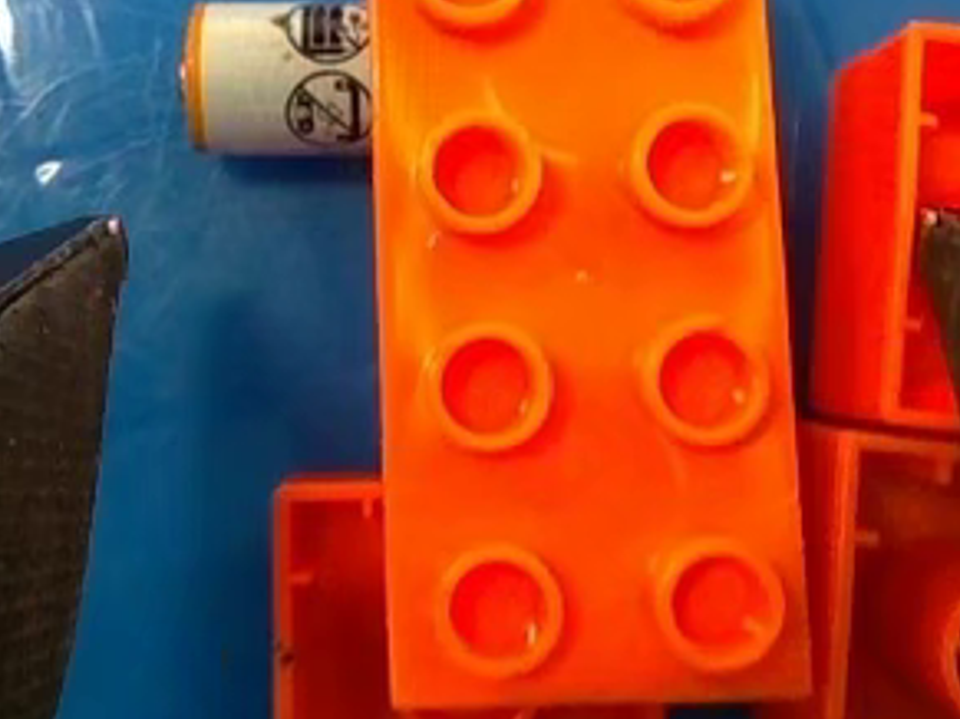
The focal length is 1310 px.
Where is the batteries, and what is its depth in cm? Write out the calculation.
Location: (275, 77)
Edge pixels: (277, 1), (277, 156)
Size in the image = 156 - 1 = 155 px
True size ≈ 1.4 cm
Distance = focal length * true size / size in the image = 1310 * 1.4 / 155 = 11.8 cm
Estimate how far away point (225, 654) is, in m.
0.114
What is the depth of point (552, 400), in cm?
9.2
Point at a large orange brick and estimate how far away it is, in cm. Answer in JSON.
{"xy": [565, 285], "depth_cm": 9.4}
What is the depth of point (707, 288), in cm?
9.4
